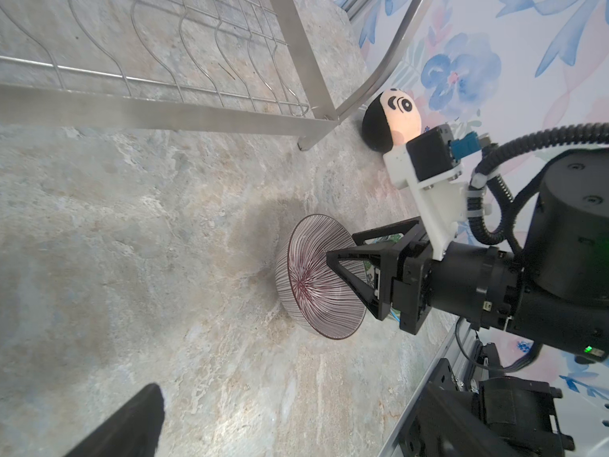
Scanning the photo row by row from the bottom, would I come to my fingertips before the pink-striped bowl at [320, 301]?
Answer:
yes
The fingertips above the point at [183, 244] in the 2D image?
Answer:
no
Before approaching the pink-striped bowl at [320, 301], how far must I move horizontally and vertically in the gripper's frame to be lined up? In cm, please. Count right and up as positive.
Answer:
(3.1, -9.7)
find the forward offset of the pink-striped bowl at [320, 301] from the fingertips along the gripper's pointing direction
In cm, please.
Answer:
17.4
